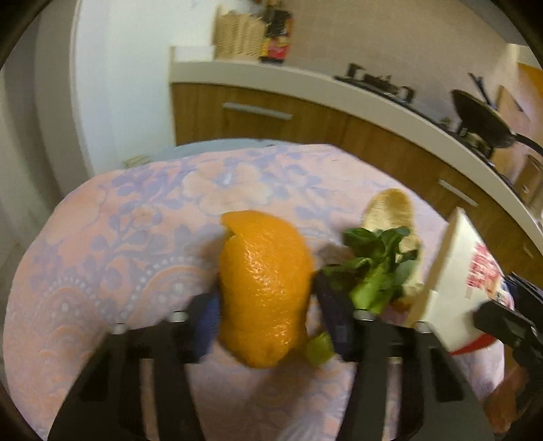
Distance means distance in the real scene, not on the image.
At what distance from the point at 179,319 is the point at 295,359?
0.075 meters

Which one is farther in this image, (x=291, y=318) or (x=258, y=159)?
(x=258, y=159)

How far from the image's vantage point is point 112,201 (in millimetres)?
158

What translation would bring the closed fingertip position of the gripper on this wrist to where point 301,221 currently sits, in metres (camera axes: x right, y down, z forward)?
(0.027, -0.038, 0.056)

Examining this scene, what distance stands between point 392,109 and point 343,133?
0.109 meters

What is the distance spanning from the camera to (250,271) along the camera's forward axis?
0.094 meters

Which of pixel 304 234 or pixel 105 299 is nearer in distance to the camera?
pixel 105 299

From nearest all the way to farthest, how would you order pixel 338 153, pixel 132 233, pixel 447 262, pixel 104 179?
1. pixel 447 262
2. pixel 132 233
3. pixel 104 179
4. pixel 338 153

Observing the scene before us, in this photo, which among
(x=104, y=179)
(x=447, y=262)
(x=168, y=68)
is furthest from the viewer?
(x=168, y=68)

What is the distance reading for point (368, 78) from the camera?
460 millimetres

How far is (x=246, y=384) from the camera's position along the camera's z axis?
9.2 cm

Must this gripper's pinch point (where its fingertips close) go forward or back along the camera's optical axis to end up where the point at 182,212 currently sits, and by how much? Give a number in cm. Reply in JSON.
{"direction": "forward", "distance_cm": 3.7}

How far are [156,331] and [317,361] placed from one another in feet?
0.283

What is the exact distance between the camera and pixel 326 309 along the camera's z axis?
9.1 cm

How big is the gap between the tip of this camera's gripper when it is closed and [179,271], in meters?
0.064

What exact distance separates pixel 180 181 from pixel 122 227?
74 mm

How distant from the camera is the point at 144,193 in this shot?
17.2 centimetres

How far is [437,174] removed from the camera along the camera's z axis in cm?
32.6

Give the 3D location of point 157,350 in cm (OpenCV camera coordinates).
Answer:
(-4.0, 4.4, 5.5)

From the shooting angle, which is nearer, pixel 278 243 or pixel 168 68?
pixel 278 243

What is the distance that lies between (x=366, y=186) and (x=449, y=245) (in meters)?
0.180

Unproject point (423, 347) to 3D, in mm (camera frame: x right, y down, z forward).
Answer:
(56, 45, 51)

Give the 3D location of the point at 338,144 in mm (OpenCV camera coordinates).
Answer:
(131, -157, 374)

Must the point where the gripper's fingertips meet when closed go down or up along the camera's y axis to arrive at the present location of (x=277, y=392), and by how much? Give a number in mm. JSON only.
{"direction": "down", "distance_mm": 61}

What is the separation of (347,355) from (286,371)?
56 mm

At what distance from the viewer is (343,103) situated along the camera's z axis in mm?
306

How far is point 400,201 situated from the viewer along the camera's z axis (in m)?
0.156
